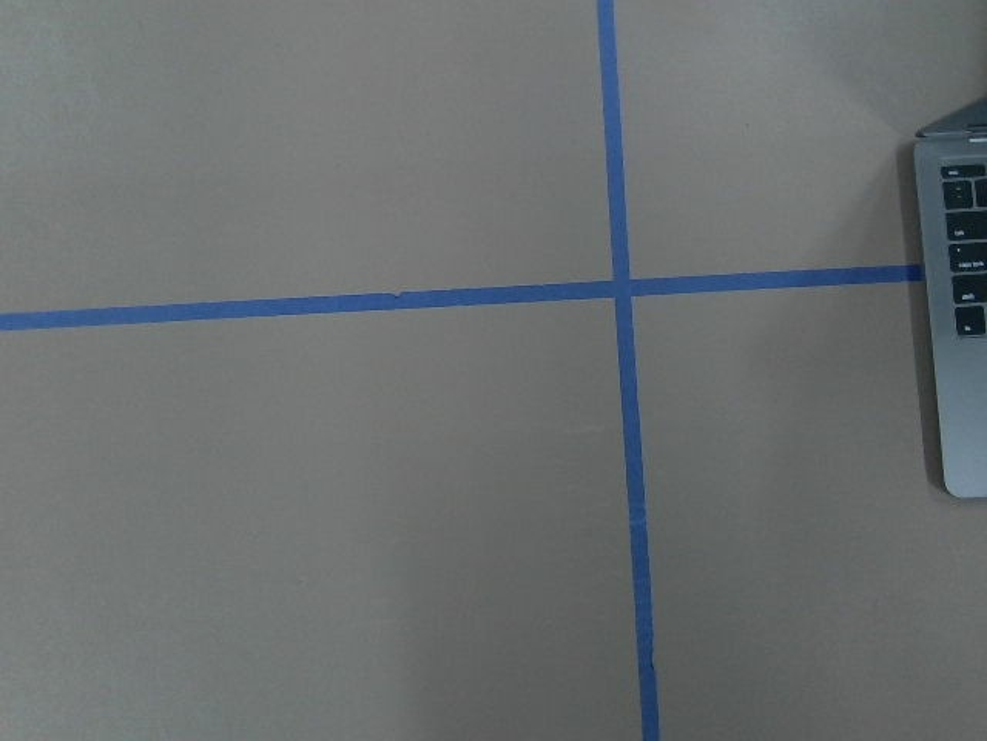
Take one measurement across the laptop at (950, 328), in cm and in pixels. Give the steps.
True span ≈ 21.4 cm
Opposite edges: (950, 115), (950, 493)
Span in pixels = 493 - 115 = 378 px
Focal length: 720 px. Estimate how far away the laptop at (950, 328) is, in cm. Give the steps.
Distance = focal length · true span / span in pixels = 720 · 21.4 / 378 = 40.8 cm
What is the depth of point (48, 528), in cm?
41.6
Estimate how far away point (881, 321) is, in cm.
42.3
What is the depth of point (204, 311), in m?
0.42
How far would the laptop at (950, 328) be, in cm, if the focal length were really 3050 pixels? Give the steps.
Distance = focal length · true span / span in pixels = 3050 · 21.4 / 378 = 172.7 cm
